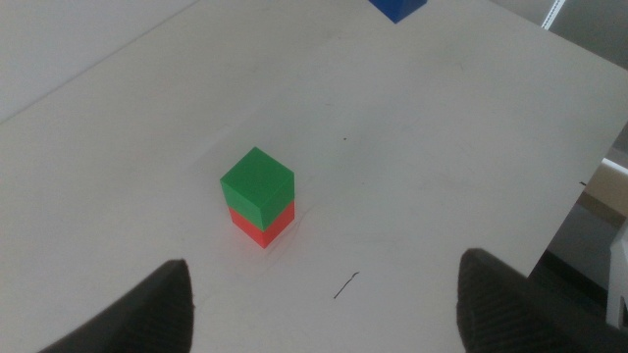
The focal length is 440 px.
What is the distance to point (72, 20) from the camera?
55.7cm

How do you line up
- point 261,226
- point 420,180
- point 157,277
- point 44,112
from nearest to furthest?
point 157,277 → point 261,226 → point 420,180 → point 44,112

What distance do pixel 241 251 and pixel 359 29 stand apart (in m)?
0.399

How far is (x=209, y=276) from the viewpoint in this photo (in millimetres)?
483

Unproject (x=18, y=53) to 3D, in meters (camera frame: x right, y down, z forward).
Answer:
(-0.359, -0.150, 0.531)

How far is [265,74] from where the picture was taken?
2.124 ft

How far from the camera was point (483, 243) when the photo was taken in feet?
1.626

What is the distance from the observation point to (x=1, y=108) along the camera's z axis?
1.808ft

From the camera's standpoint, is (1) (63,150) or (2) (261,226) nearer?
(2) (261,226)

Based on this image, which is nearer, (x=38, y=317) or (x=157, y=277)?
(x=157, y=277)

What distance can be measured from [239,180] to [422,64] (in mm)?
363

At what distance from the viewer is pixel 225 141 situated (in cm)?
58.2

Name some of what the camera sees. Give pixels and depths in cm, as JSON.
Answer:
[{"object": "green cube", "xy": [257, 184], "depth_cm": 41.5}, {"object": "red cube", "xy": [262, 226], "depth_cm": 44.5}]

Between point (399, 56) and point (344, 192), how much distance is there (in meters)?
0.248

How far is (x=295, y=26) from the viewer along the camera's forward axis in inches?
27.58

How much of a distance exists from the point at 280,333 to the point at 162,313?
37.2cm

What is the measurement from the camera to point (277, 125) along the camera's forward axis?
595 mm

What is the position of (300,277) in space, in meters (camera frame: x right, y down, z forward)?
(-0.020, 0.107, 0.479)
